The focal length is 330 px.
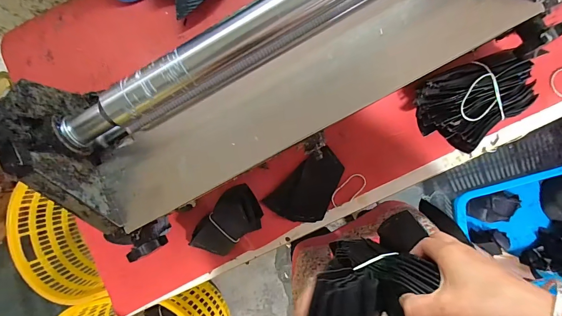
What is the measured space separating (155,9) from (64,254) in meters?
1.094

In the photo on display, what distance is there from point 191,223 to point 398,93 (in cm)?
40.4

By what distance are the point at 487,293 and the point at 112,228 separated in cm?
36.0

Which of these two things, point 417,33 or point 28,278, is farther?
point 28,278

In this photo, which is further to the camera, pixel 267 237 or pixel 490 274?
pixel 267 237

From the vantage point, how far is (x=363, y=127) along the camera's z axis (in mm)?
521

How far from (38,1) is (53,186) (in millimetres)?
893

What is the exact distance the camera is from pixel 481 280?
0.252 metres

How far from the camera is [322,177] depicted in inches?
20.78

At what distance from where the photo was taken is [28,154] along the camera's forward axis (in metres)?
0.299

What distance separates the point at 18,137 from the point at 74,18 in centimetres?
40.4

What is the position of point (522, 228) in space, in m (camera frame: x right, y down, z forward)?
(0.879, 0.258, 1.197)

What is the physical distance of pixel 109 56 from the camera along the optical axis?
1.932 feet

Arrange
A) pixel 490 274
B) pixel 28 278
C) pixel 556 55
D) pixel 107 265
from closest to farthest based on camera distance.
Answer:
pixel 490 274 → pixel 556 55 → pixel 107 265 → pixel 28 278

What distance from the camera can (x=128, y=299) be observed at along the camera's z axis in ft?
1.897

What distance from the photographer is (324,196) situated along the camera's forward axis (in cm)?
53.0

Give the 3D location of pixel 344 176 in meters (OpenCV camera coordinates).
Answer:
(0.103, 0.030, 0.527)

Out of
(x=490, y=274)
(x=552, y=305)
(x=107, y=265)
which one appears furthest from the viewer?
(x=107, y=265)

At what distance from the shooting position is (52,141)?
33.8 centimetres

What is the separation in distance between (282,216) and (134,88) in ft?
0.991

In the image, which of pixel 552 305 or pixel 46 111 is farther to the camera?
pixel 46 111

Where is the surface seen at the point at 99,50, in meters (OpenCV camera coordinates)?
(-0.324, -0.193, 0.586)

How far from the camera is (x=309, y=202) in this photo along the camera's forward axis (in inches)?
20.92
